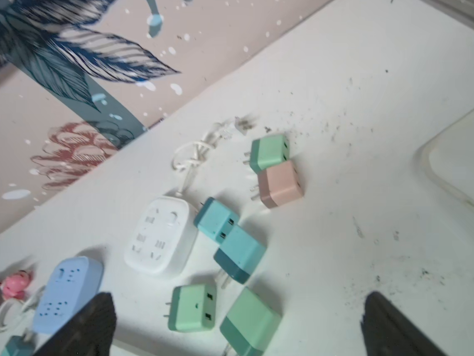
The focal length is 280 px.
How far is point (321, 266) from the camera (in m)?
0.277
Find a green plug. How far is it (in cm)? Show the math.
Location: (251, 325)
Endpoints: (225, 318), (267, 346)
Apparent size = sqrt((267 - 225)^2 + (346 - 318)^2) = 50 px
Physical size ≈ 4.5 cm
Distance = focal length * physical size / apparent size = 280 * 4.5 / 50 = 25.2 cm
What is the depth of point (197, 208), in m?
0.405
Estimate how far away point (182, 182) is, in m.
0.456
